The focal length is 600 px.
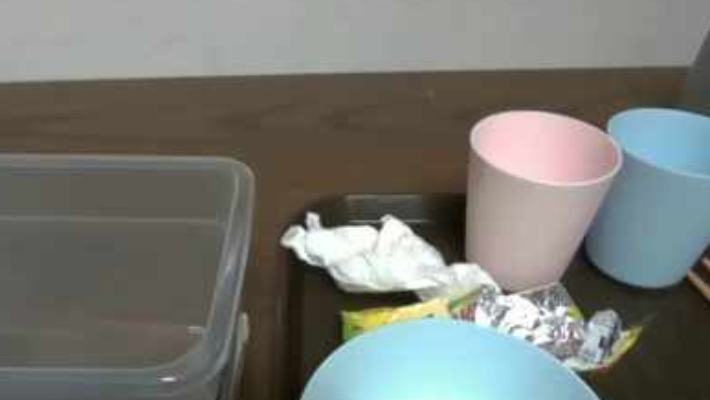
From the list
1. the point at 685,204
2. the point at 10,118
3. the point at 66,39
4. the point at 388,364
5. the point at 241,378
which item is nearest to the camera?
the point at 388,364

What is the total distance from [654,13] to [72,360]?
61.0 centimetres

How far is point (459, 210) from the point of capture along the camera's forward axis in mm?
416

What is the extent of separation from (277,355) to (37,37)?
0.443 meters

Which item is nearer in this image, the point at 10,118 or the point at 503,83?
the point at 10,118

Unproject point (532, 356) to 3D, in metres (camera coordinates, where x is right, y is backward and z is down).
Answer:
(0.074, -0.252, 0.066)

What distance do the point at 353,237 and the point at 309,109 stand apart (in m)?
0.229

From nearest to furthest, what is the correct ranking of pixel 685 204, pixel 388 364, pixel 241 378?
pixel 388 364
pixel 241 378
pixel 685 204

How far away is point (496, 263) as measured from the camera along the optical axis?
33.2 centimetres

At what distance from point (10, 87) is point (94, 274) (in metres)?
0.372

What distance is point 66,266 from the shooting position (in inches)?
11.76

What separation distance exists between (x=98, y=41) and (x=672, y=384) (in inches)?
21.56

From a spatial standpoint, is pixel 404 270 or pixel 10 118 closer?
pixel 404 270

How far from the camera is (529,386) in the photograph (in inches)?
9.86

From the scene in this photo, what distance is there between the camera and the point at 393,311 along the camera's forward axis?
12.52 inches

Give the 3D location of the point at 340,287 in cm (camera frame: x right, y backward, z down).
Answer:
(-0.9, -34.6, 5.1)

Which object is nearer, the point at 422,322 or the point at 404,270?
the point at 422,322

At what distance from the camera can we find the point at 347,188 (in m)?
0.443

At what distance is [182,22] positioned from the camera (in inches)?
22.53

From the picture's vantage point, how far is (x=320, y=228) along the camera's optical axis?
0.360m

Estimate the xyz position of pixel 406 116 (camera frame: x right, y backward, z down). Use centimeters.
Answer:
(4.4, -54.2, -7.3)

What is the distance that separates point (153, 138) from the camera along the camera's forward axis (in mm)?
496

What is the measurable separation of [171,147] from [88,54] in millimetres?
176
